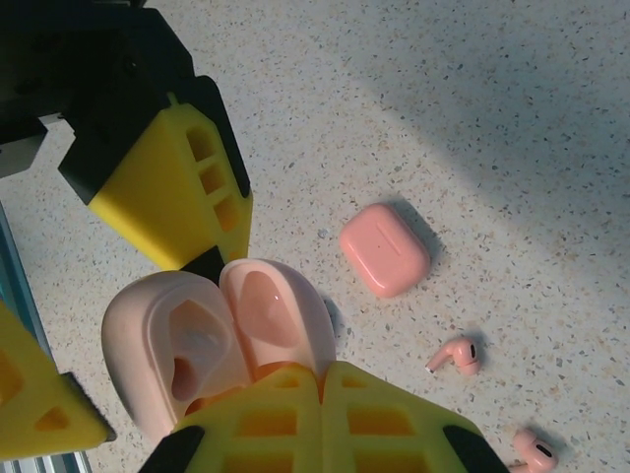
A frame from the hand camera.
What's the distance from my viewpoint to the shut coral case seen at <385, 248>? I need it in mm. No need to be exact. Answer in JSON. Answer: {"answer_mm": 244}
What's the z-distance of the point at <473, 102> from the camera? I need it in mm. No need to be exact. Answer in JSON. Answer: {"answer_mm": 262}
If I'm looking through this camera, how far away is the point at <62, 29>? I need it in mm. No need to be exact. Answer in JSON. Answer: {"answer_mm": 84}
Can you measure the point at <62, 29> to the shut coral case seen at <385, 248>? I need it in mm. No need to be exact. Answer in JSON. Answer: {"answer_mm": 195}
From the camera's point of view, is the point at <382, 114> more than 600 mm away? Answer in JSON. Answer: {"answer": false}
